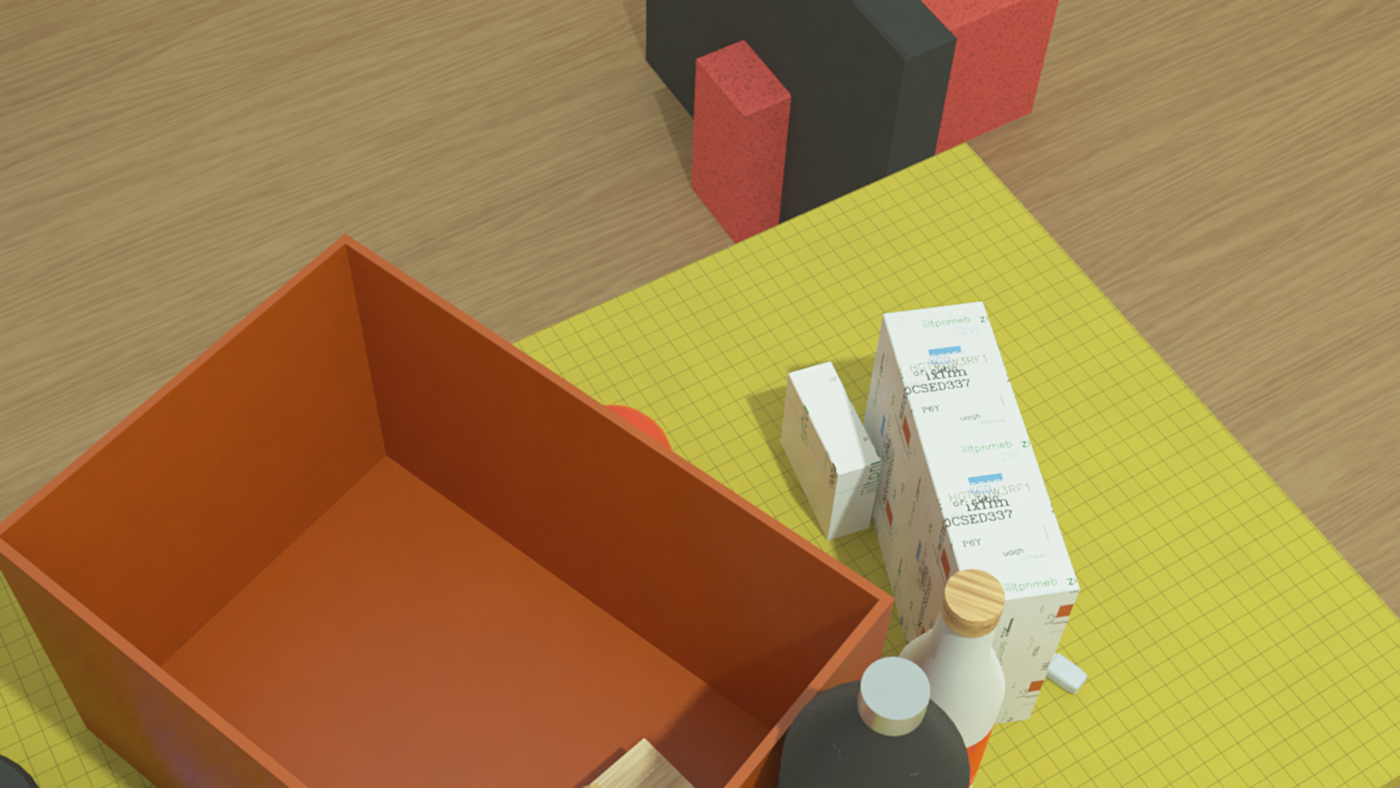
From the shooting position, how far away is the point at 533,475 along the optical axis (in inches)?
43.54

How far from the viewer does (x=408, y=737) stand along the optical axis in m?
1.119

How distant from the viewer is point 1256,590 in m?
1.200

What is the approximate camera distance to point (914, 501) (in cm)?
109.9

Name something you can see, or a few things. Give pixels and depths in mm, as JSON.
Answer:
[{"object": "box", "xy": [829, 450], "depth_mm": 1157}]

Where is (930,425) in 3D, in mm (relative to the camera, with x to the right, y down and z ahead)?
(132, 18, 1071)

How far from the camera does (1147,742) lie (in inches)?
44.69

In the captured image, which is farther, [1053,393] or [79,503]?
[1053,393]

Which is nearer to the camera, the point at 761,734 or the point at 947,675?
the point at 947,675

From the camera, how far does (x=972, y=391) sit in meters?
1.086

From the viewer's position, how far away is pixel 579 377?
4.207 feet

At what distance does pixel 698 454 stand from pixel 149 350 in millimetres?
1382

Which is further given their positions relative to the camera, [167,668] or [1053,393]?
[1053,393]

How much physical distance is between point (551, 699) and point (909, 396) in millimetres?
286

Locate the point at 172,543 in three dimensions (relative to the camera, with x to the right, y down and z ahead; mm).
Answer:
(-305, 86, 1079)

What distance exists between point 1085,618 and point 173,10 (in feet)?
6.707

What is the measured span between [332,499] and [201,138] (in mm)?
1573

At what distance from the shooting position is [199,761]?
0.965 metres
